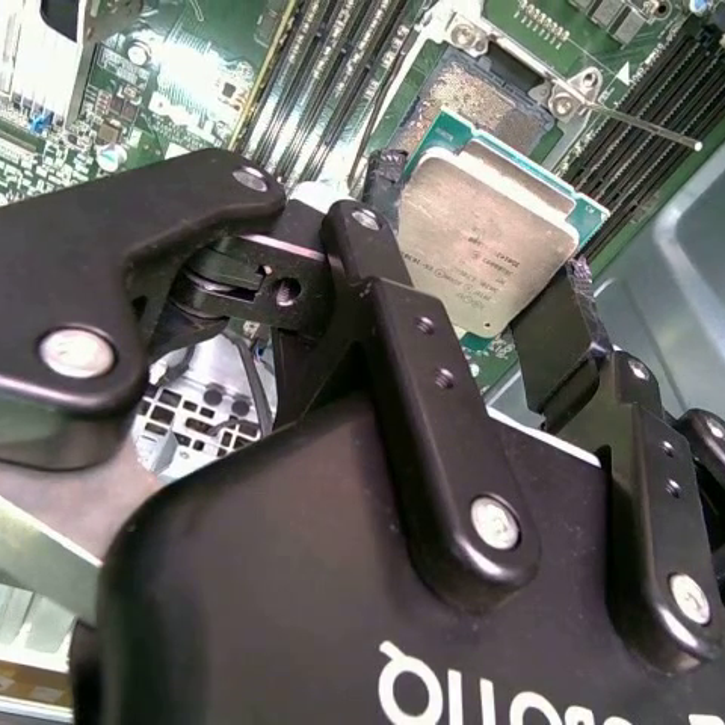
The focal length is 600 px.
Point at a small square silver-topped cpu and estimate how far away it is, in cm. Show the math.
Pixel: (487, 234)
Edges: (405, 190), (546, 284)
Size in pixels = √((546 − 405)² + (284 − 190)²) = 169 px
Actual size ≈ 4.5 cm
Distance from the camera = focal length × actual size / size in pixels = 600 × 4.5 / 169 = 16.0 cm
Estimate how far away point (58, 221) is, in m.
0.075
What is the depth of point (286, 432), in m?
0.077
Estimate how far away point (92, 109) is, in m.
0.233
